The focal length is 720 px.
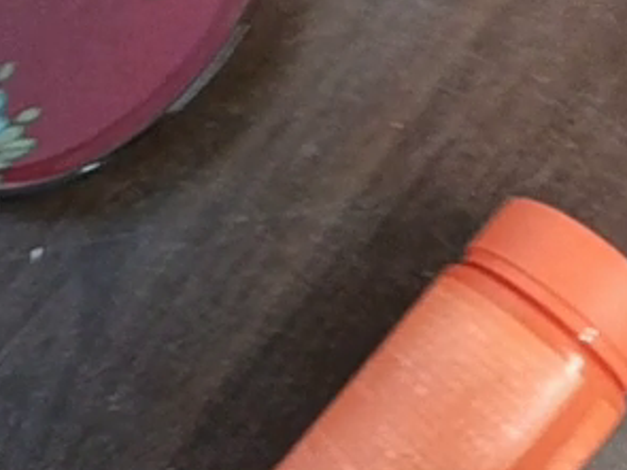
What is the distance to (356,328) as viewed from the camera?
193mm

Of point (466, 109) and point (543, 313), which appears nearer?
point (543, 313)

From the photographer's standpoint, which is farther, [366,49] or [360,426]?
[366,49]

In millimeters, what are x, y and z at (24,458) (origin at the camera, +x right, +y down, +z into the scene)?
(-91, 68, 203)

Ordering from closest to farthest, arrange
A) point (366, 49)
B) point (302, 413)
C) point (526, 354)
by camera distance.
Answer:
point (526, 354)
point (302, 413)
point (366, 49)

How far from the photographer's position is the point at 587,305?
0.438 ft

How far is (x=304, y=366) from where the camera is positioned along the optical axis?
193mm

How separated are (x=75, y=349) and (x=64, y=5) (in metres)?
0.12

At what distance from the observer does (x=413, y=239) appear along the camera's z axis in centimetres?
19.6

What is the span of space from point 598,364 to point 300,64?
12.7 centimetres

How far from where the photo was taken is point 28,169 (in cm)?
20.5

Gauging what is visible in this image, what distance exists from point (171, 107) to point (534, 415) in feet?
0.41

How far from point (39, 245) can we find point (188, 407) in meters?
0.07

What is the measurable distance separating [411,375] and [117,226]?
0.11 metres

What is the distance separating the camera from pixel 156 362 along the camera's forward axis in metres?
0.20

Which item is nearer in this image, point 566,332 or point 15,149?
point 566,332

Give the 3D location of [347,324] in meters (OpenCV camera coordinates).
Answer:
(0.009, 0.024, 0.194)

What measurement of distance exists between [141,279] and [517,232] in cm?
11.3

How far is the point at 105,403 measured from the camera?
0.20 metres

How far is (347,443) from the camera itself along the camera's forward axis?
0.463 feet

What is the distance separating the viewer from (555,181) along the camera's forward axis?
19.2 centimetres

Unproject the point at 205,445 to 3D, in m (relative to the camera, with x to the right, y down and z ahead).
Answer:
(-0.031, 0.059, 0.194)

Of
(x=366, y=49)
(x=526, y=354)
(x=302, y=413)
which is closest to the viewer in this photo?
(x=526, y=354)
